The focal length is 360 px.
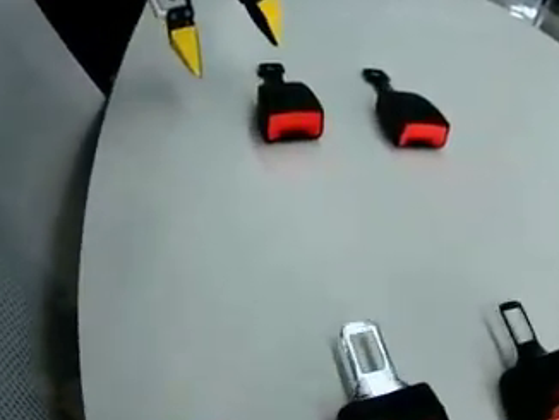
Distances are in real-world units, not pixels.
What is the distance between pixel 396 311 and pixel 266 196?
0.390 ft

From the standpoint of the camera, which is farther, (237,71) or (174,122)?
(237,71)

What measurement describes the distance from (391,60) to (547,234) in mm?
305

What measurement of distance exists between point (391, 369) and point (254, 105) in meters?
0.266

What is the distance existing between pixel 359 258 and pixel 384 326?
48 millimetres

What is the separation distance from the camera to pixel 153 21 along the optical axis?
55.1 centimetres

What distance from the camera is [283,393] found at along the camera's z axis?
164 millimetres

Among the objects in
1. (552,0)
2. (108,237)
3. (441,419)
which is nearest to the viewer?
(441,419)

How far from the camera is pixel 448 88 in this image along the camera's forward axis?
0.407 meters

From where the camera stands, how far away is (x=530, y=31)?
0.842 meters

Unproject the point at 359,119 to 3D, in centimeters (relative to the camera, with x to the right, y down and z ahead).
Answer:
(7.2, -8.8, 33.2)

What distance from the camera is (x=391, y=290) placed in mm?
206

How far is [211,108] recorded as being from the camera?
33.7cm

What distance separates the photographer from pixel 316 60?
1.382 feet

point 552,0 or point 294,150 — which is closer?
point 294,150

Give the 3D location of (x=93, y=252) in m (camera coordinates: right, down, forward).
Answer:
(-0.127, 0.023, 0.222)

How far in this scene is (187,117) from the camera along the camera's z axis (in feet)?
1.074

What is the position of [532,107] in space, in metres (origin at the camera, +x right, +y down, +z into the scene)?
(0.348, -0.168, 0.416)

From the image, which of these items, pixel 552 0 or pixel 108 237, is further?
pixel 552 0

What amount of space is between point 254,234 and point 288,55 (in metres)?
0.289

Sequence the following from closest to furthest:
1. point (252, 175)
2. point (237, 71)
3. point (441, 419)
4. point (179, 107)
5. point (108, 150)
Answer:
point (441, 419) → point (252, 175) → point (108, 150) → point (179, 107) → point (237, 71)

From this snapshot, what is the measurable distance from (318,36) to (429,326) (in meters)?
0.438

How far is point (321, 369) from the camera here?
6.81 inches
